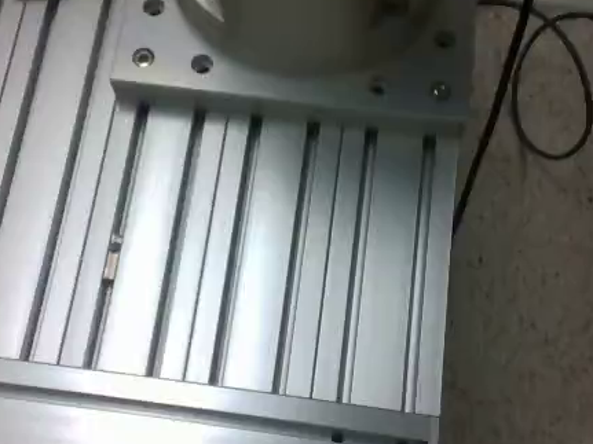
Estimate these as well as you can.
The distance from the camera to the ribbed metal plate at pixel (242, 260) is 41 cm.
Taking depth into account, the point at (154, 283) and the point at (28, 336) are 6 cm apart.
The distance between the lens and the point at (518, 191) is 135 cm.
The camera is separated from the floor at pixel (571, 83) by 141 cm.
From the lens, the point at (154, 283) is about 40 cm away.
